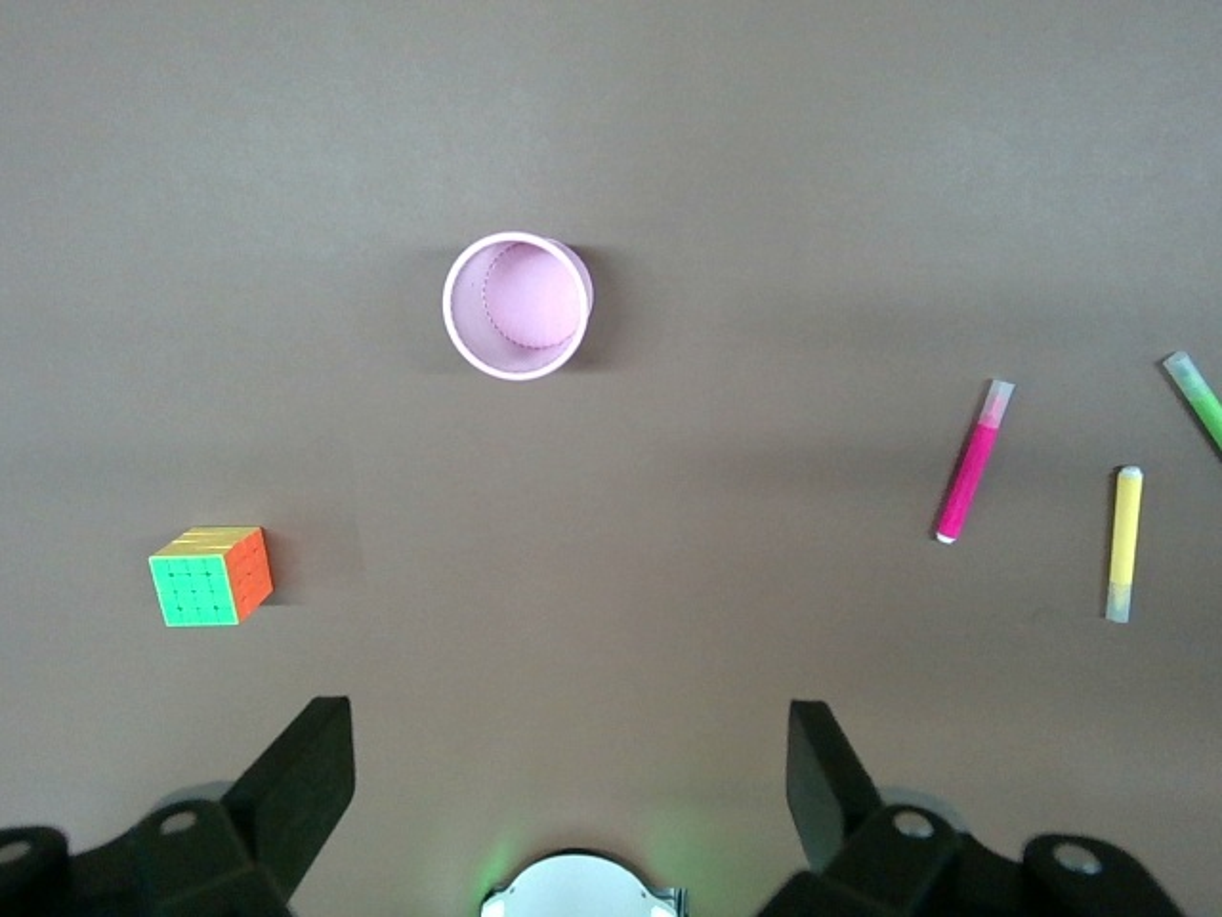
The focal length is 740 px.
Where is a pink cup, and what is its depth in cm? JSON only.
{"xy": [520, 291], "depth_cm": 54.4}
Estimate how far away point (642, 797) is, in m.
0.680
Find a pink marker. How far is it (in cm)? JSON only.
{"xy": [961, 497], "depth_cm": 57.7}
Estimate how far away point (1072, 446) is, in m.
0.571
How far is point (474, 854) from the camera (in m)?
0.708
